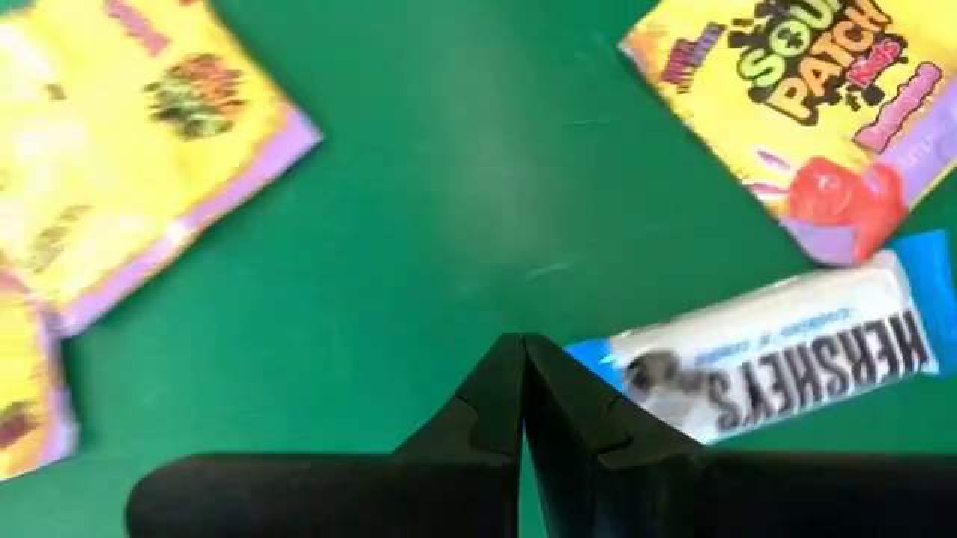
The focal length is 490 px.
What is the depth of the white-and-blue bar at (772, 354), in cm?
12.1
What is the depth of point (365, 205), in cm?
13.0
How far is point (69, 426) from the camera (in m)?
0.124
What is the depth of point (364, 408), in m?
0.123
